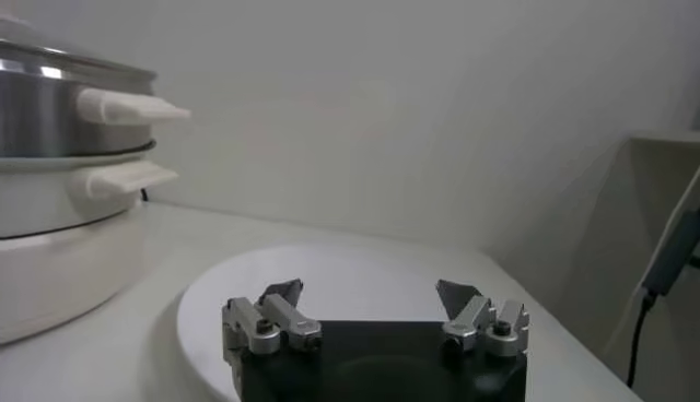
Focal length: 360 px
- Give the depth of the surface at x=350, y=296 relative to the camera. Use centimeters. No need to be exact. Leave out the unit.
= 43
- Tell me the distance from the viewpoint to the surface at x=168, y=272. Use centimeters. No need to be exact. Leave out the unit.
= 42
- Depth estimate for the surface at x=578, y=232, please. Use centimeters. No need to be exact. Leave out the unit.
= 69
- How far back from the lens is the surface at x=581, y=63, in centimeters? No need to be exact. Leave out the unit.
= 61
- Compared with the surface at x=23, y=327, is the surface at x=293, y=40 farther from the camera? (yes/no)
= yes
